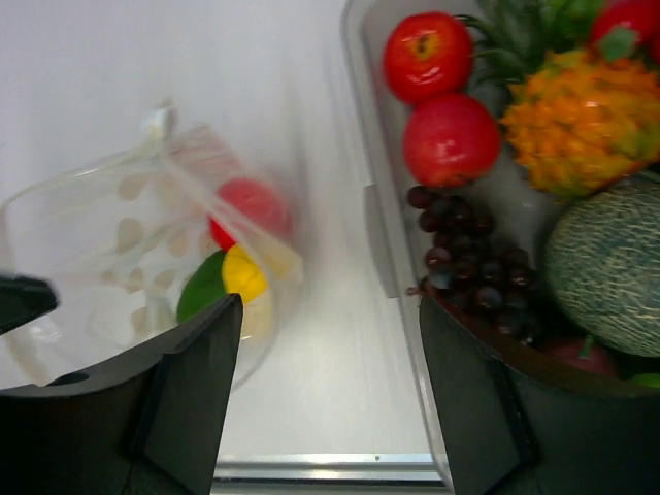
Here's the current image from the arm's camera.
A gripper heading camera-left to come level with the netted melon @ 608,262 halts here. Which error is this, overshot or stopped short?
overshot
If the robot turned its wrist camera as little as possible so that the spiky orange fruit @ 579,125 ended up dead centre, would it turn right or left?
right
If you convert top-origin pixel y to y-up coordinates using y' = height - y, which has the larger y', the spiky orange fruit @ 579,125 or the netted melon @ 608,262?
the spiky orange fruit
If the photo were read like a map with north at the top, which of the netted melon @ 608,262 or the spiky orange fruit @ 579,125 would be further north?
the spiky orange fruit
